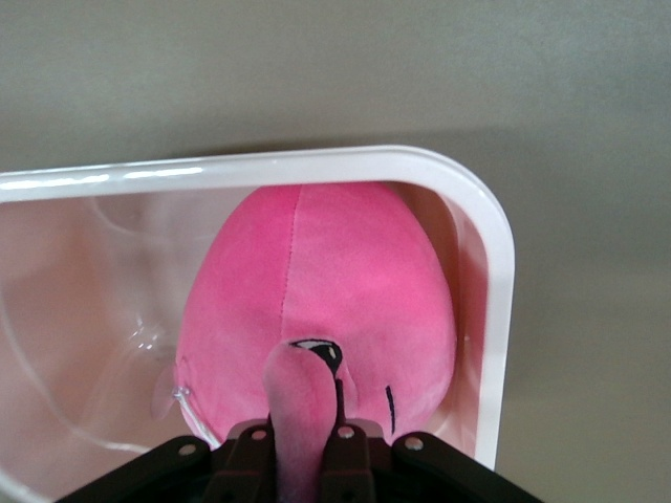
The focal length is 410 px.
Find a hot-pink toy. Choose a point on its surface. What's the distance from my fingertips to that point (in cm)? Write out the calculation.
Where the fingertips would meet: at (311, 400), depth: about 16.4 cm
Hot-pink toy: at (316, 272), depth: about 17.8 cm
Forward = object depth - fingertip depth = 17.8 - 16.4 = 1.4 cm
Right of the fingertips: about 0.1 cm
Down from the fingertips: about -5.1 cm
Straight-line distance = sqrt(forward^2 + right^2 + down^2) = sqrt(1.4^2 + 0.1^2 + (-5.1)^2) = 5.3 cm
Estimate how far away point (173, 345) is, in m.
0.383
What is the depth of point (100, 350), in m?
0.356
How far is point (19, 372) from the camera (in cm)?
28.2
